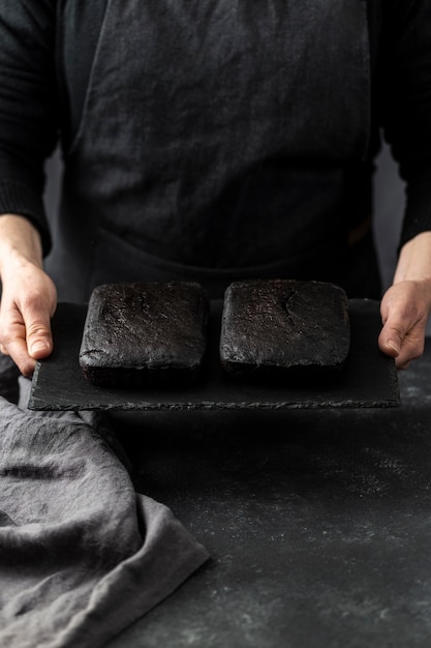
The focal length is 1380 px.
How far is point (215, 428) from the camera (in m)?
1.532
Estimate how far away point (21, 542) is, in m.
1.293
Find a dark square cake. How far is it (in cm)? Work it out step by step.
Location: (283, 329)
Edges: (221, 333), (348, 325)
Size in pixels = √((348 − 221)² + (333 − 325)²) = 127 px
Physical size ≈ 13.3 cm
Depth = focal length × physical size ÷ size in pixels = 1380 × 13.3 ÷ 127 = 144.5 cm
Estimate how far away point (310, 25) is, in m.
1.658
